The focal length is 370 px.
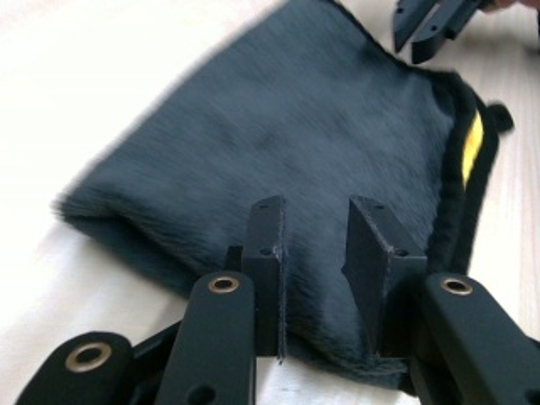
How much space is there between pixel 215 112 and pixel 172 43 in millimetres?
65

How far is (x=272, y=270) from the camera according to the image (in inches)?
3.09

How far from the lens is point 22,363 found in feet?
0.39

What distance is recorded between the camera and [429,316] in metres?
0.07

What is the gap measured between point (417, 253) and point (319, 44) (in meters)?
0.18

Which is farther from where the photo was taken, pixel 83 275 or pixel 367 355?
pixel 83 275

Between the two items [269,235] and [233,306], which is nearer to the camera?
[233,306]

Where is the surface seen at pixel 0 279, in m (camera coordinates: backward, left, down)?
(-0.130, 0.093, 0.027)

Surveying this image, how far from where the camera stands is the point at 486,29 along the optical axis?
31.8 cm

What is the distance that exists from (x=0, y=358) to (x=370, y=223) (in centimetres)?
12.0

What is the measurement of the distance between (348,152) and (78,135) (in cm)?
13.0

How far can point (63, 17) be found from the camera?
0.690ft

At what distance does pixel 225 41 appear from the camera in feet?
0.74

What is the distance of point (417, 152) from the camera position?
199mm

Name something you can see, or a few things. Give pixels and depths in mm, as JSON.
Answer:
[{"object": "cloth", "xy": [307, 144], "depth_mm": 191}]

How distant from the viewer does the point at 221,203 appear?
160mm

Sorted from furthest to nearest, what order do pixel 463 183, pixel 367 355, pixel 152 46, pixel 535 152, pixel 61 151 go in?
pixel 535 152
pixel 152 46
pixel 463 183
pixel 61 151
pixel 367 355

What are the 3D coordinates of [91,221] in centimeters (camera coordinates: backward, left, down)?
(-13.1, 6.2, 0.7)
